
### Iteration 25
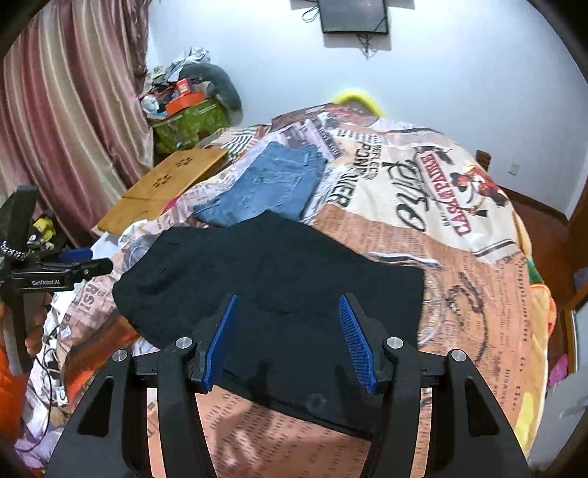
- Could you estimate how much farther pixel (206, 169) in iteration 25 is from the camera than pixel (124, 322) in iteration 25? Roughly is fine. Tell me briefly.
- 0.45m.

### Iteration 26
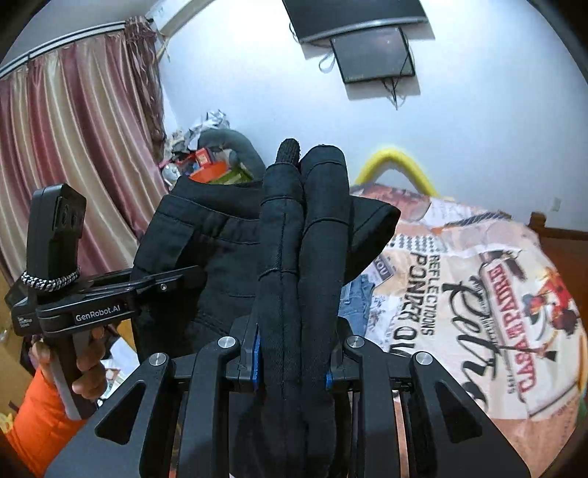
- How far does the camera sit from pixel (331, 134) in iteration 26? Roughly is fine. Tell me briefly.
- Estimated at 1.25m.
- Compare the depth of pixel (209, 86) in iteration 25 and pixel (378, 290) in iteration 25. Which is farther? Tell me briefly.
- Pixel (209, 86) in iteration 25 is further.
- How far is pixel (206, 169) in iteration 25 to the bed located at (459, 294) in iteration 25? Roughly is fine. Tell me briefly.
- Somewhere around 0.79m.
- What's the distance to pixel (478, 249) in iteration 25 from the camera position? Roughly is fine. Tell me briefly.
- 0.29m.
